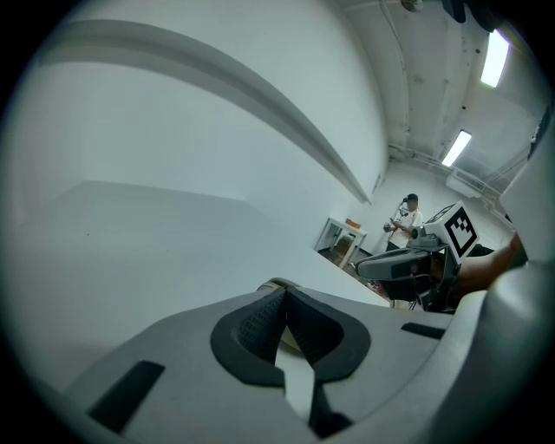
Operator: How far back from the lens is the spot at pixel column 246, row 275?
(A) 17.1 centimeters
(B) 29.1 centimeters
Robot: (B) 29.1 centimeters
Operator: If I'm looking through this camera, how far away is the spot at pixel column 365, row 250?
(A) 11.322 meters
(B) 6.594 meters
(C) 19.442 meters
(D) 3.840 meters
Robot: (D) 3.840 meters
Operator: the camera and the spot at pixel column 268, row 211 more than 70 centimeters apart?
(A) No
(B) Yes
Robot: (B) Yes
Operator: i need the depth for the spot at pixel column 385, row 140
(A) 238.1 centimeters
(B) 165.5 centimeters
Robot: (A) 238.1 centimeters
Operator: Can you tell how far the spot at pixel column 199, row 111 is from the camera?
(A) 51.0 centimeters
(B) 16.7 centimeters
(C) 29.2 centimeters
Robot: (A) 51.0 centimeters
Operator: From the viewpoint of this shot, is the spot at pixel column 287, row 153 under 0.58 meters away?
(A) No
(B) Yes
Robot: (A) No
